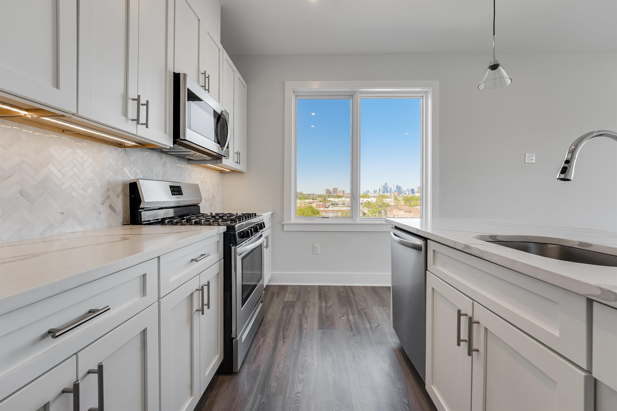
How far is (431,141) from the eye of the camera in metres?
3.13

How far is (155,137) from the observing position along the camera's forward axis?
140 centimetres

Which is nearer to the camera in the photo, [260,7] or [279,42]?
[260,7]

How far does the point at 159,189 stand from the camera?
178cm

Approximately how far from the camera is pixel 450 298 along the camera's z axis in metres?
1.09

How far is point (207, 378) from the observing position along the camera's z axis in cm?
133

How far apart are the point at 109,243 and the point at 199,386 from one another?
782mm

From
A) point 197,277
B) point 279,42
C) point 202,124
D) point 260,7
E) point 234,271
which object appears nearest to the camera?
point 197,277

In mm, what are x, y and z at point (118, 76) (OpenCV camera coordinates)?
(-802, -543, 1135)

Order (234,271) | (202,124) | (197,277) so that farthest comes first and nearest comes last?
(202,124)
(234,271)
(197,277)

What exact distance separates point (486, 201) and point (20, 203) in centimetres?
380

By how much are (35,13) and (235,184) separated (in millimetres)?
2393

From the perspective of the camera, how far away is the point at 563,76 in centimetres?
309

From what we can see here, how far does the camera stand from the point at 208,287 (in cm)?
131

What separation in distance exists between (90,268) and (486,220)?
211 cm

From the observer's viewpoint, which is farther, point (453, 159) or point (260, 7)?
point (453, 159)

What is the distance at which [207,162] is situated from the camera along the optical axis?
2.31 m

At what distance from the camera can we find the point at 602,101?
309cm

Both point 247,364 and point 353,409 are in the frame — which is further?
point 247,364

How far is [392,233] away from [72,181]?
71.7 inches

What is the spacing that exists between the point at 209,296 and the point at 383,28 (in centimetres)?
283

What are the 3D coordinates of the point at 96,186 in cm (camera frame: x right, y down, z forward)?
(-110, -10, 139)

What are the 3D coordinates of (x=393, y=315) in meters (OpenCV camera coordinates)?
(0.60, 0.78, 1.89)
